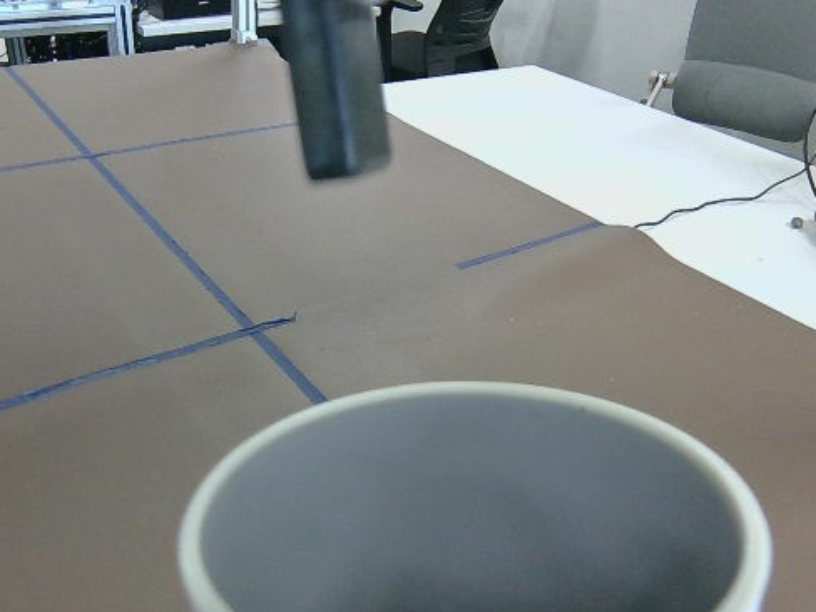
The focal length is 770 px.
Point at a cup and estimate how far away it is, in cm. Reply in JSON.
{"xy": [430, 545], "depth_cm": 15.6}
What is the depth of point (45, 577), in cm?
39.4
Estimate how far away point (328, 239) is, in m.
0.74
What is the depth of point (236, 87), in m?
1.14
